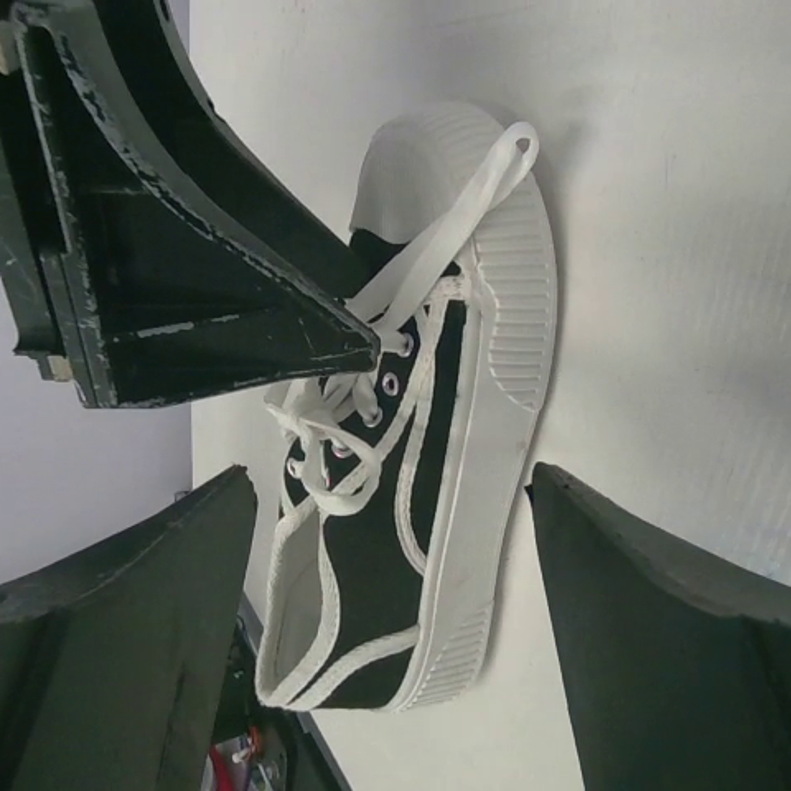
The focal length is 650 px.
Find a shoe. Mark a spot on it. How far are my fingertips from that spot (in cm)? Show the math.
Where the fingertips would meet: pixel (393, 480), depth: about 14.9 cm
Shoe: pixel (406, 457), depth: about 22.2 cm
Ahead = object depth - fingertip depth = 22.2 - 14.9 = 7.3 cm
Right of the fingertips: about 0.4 cm
Down from the fingertips: about 0.1 cm
Distance = sqrt(ahead^2 + right^2 + down^2) = sqrt(7.3^2 + 0.4^2 + 0.1^2) = 7.3 cm
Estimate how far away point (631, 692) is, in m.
0.087
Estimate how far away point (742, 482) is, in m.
0.167
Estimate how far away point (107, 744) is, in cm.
7.5
